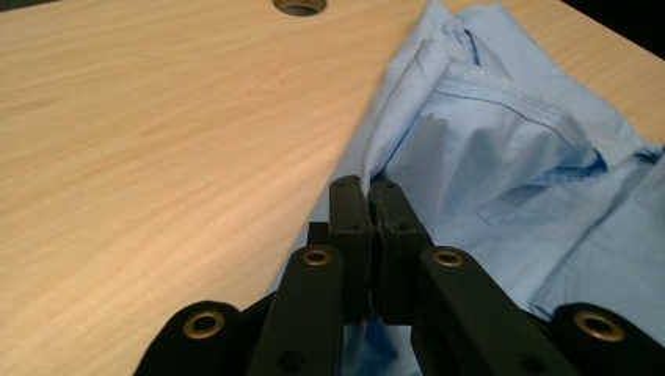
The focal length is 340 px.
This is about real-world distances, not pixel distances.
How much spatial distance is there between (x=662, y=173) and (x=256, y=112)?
27.6 centimetres

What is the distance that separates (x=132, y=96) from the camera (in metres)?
0.227

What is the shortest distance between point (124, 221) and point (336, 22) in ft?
0.786

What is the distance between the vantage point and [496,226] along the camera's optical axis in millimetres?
194

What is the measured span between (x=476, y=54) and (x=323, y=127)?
15.2 centimetres

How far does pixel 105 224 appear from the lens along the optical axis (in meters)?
0.174

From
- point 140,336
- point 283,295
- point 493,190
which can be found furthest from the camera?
point 493,190

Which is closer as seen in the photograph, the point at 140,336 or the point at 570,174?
the point at 140,336

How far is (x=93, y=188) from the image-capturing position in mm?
185

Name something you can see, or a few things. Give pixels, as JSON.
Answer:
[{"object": "shirt", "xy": [510, 141]}]

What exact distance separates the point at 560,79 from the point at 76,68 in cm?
37.4

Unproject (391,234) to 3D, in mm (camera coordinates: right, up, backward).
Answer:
(14, -11, -79)

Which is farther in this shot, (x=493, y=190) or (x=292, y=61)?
(x=292, y=61)

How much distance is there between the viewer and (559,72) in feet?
0.933

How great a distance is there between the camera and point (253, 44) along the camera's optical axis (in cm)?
27.3

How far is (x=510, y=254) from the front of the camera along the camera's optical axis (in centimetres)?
18.5

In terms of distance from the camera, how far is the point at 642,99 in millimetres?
288

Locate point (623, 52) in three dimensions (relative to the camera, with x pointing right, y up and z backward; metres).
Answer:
(0.286, 0.132, -0.330)
